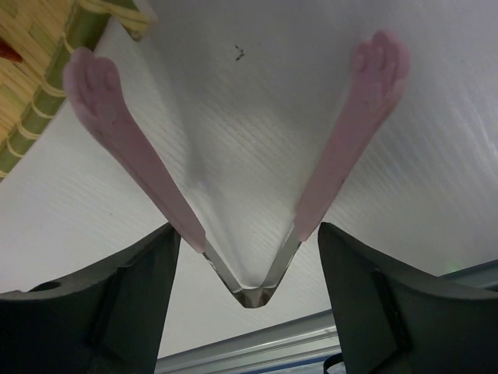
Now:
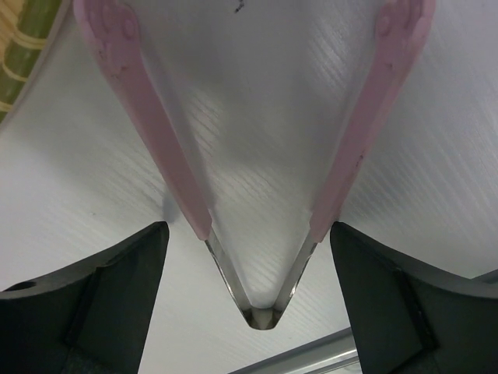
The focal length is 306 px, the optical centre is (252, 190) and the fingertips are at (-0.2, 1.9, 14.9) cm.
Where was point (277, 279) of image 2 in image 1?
[266, 264]
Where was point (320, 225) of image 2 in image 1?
[304, 227]
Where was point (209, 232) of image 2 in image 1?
[205, 244]
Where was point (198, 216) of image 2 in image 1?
[194, 235]
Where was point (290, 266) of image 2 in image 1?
[277, 255]
